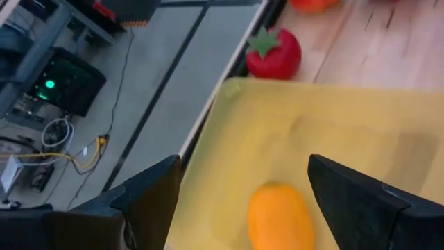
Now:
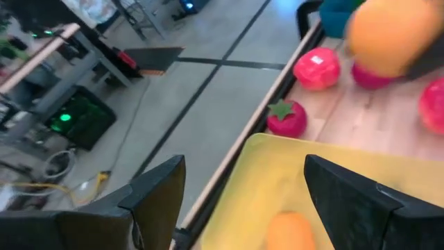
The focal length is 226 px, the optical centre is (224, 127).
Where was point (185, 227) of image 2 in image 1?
hidden
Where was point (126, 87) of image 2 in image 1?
[110, 44]
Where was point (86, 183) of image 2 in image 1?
[86, 149]
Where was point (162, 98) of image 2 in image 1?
[149, 52]
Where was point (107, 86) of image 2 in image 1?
[89, 45]
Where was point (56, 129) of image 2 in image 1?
[43, 97]
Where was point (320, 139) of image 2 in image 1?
[319, 78]
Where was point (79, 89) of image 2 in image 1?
[57, 51]
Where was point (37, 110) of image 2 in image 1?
[17, 78]
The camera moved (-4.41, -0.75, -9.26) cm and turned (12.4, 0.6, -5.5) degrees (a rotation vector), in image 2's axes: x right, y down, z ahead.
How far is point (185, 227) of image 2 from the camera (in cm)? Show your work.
Same point in image 1: hidden, so can't triangulate
Estimated depth ~ 36.8 cm
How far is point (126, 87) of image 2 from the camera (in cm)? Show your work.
Same point in image 1: (110, 44)
Lens distortion: small
Corrected for the turn = (110, 44) rotated by (-12.4, -0.6, 5.5) degrees = (119, 86)
Parallax in x = 119 - 126 = -7 px, too small to triangulate
Estimated depth ~ 275.6 cm
